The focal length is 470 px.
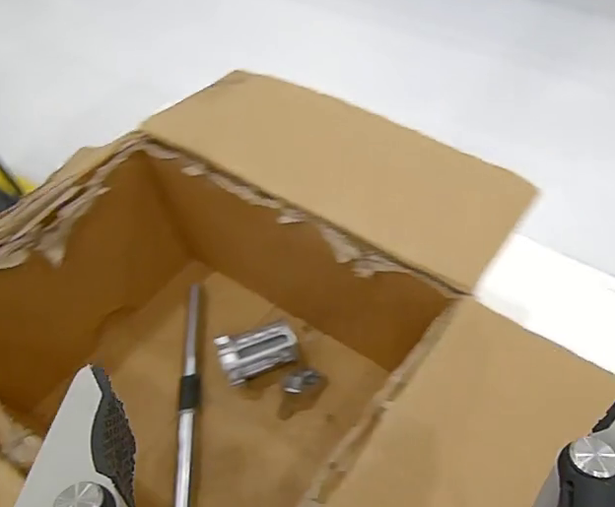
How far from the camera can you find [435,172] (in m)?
0.350

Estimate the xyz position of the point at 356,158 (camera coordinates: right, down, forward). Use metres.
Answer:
(0.032, -0.068, 0.368)

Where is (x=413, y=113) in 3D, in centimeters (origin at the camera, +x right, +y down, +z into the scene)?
(36.5, -49.6, 177.4)

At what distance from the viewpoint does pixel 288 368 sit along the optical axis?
42.7 cm

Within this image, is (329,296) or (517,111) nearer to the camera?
(329,296)

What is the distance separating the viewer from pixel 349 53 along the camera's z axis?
81.07 inches

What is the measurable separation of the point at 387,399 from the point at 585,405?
11.1 cm

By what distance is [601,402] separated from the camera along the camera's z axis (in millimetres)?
231

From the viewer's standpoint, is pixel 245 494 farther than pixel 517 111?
No

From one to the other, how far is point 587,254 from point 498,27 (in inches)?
50.25

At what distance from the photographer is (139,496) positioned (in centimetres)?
37.8

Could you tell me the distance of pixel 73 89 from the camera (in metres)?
2.093

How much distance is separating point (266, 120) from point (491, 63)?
1829mm

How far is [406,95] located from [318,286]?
5.287ft

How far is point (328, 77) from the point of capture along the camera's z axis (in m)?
1.963

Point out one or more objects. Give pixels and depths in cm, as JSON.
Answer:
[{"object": "cylinder", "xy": [255, 353], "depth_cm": 40.0}, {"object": "rod", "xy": [187, 415], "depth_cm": 39.8}]

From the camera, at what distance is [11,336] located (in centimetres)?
39.2
